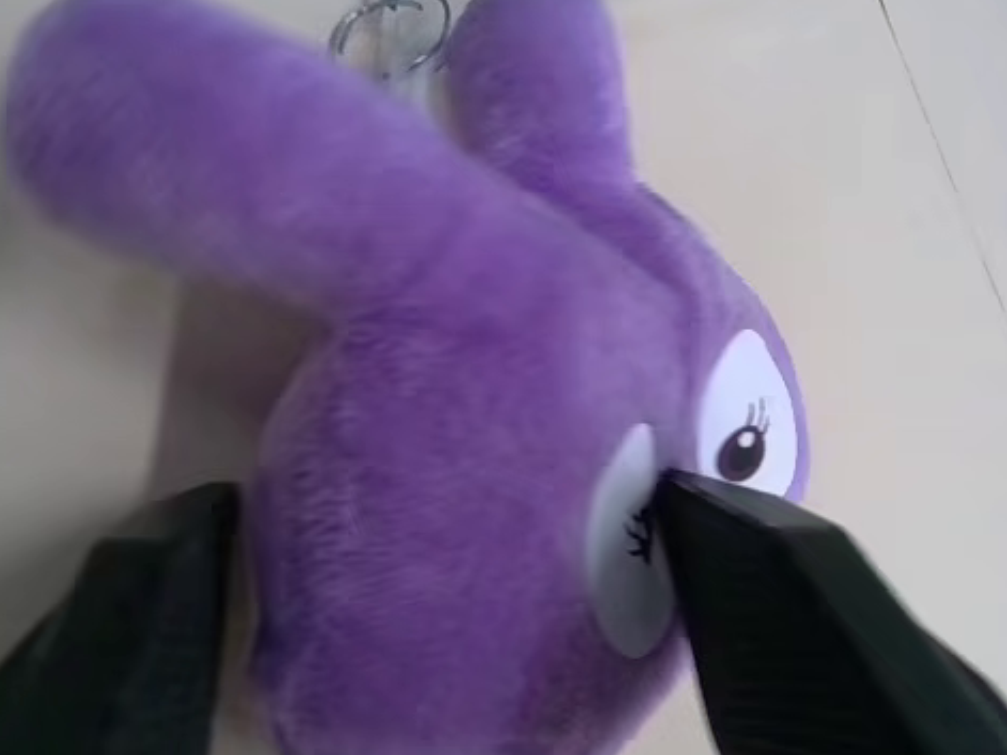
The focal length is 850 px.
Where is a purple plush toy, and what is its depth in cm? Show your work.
Location: (417, 411)
Edges: (300, 43), (622, 743)
Size in pixels = √((622 − 300)² + (743 − 43)²) = 771 px
True size ≈ 8.4 cm
Depth = focal length × true size ÷ size in pixels = 850 × 8.4 ÷ 771 = 9.3 cm
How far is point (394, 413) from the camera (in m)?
0.084
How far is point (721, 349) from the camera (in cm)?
11.2
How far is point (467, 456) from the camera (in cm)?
8.6
